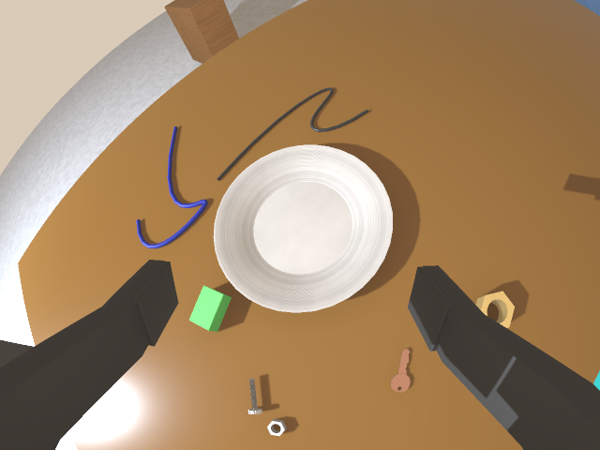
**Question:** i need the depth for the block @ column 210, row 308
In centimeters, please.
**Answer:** About 28.9 cm.

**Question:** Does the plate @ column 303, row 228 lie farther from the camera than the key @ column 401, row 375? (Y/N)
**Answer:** Y.

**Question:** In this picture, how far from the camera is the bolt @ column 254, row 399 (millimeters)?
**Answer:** About 253 mm.

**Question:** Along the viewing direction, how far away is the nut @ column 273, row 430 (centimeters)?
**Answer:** About 24.0 cm.

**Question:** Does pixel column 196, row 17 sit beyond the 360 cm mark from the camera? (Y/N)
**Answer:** N.

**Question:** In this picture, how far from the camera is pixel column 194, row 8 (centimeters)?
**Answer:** About 145.5 cm.

